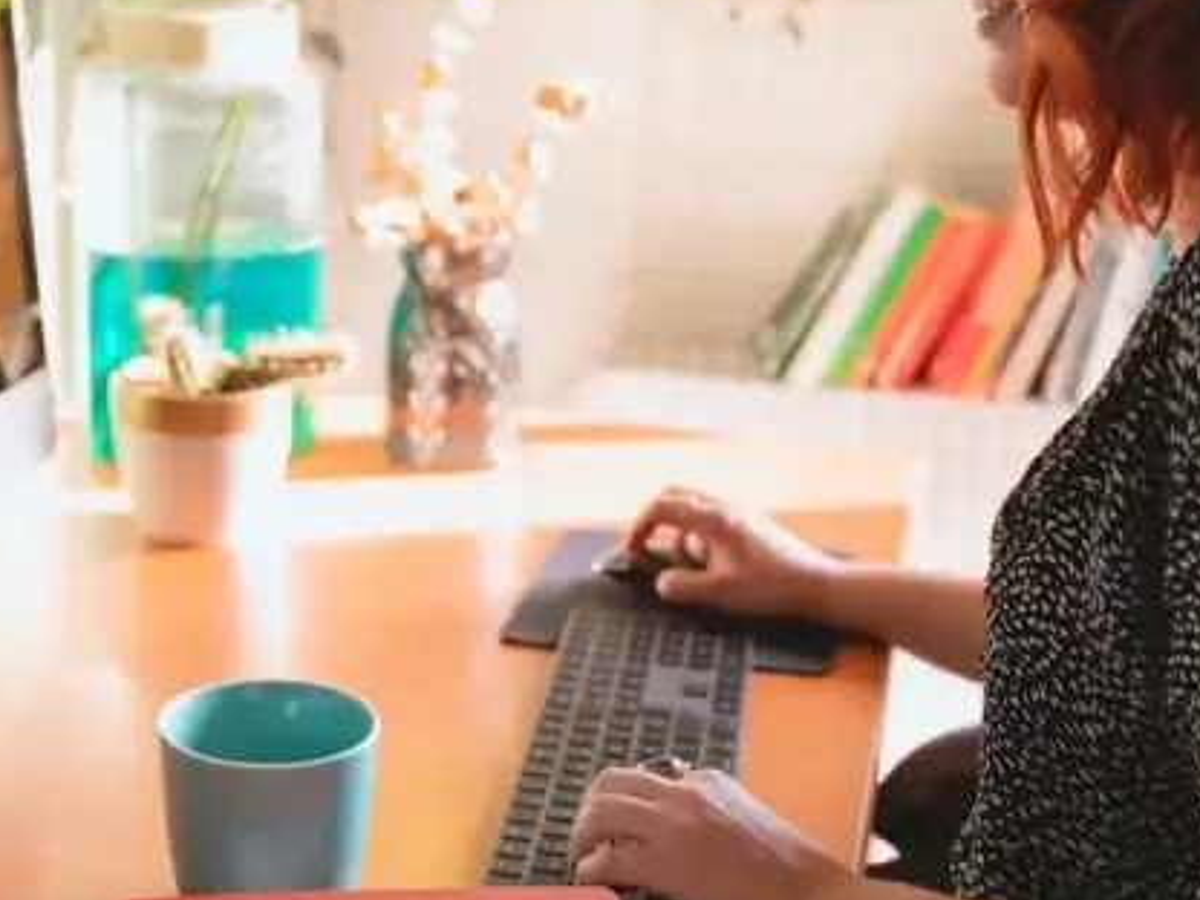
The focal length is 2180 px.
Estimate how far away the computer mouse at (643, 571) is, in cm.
141.0
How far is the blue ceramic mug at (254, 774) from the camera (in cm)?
95.4
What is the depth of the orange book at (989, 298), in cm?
240.6
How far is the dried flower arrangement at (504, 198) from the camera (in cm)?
166.0
